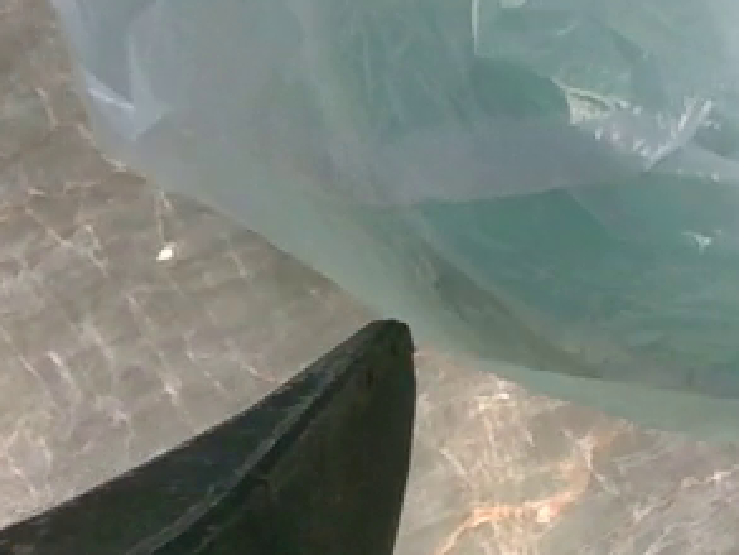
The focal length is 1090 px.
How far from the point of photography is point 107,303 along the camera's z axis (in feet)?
1.236

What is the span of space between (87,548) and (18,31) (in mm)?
313

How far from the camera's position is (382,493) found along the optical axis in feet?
0.443

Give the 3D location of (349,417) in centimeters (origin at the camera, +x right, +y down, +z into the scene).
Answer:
(-0.1, 1.5, 12.1)

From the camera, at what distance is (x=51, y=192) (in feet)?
1.226

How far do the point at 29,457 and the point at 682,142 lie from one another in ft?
0.993

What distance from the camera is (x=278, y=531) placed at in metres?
0.099

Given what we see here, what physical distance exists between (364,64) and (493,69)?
1.5cm

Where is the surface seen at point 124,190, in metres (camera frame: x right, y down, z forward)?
(-0.075, -0.029, 0.377)

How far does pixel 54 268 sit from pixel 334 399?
0.272 m

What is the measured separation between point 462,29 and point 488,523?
1.011 ft

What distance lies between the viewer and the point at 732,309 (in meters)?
0.119

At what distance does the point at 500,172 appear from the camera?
0.389ft

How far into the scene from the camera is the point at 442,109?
0.393 ft

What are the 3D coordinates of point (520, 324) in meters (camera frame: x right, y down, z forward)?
(0.018, 0.006, 0.129)

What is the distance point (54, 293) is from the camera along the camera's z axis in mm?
374

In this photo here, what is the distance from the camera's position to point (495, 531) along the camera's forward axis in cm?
40.0
